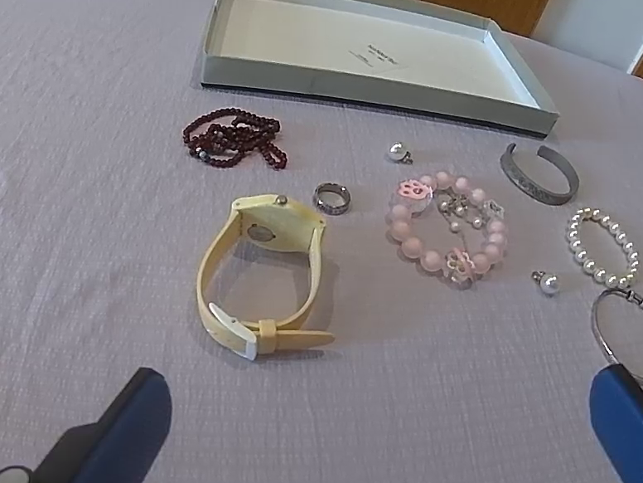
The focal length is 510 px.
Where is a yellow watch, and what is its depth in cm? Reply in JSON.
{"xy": [281, 224], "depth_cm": 24.6}
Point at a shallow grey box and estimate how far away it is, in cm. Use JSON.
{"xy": [294, 36], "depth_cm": 43.3}
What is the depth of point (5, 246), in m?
0.21
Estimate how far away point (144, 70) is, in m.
0.34
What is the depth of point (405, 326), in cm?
25.8
